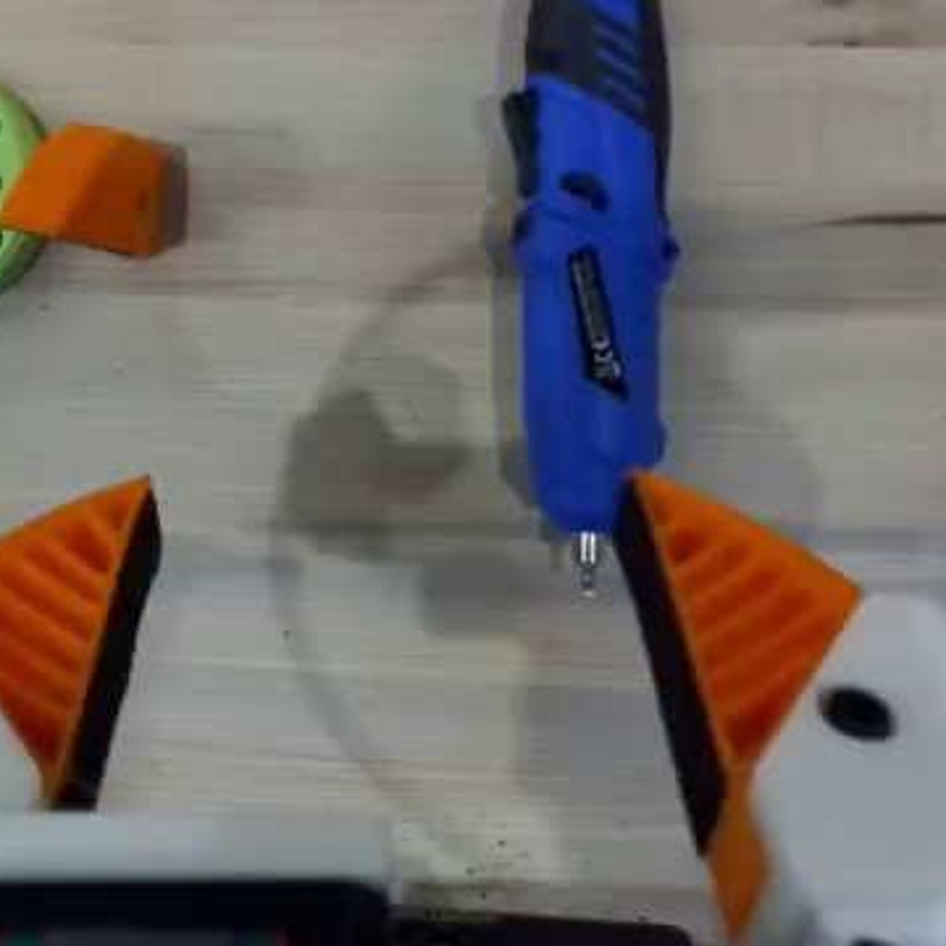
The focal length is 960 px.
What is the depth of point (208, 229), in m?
0.360
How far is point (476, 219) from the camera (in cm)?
35.2
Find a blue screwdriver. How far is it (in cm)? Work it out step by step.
Location: (584, 114)
Edge pixels: (525, 298), (661, 292)
Size in pixels = sqrt((661 - 525)**2 + (298 - 292)**2) = 136 px
True size ~ 4.5 cm
Depth = focal length * true size / size in pixels = 960 * 4.5 / 136 = 31.8 cm
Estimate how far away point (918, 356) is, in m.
0.345
